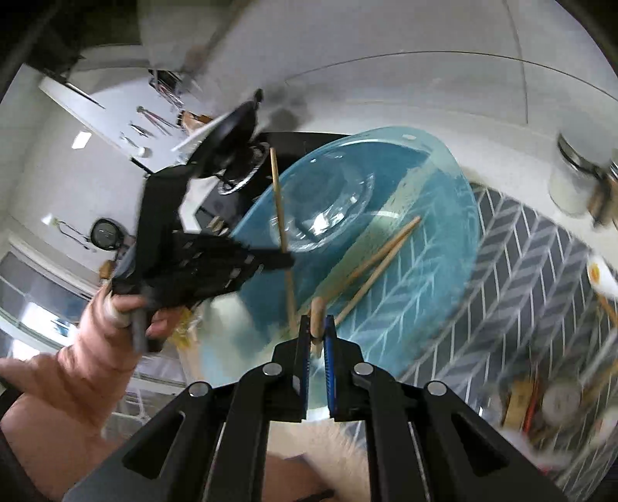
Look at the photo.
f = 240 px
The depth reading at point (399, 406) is 6.0 cm.
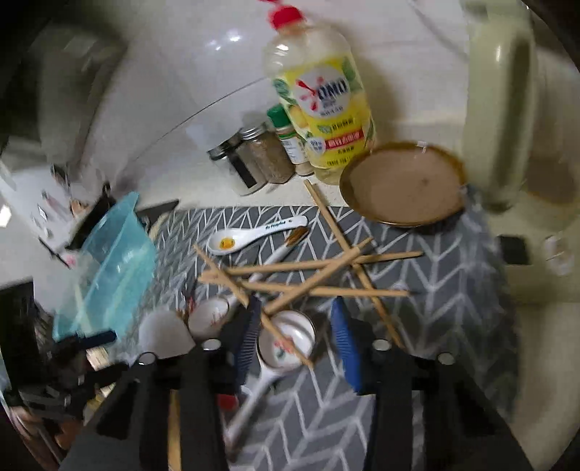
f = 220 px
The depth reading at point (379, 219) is 18.8 cm.
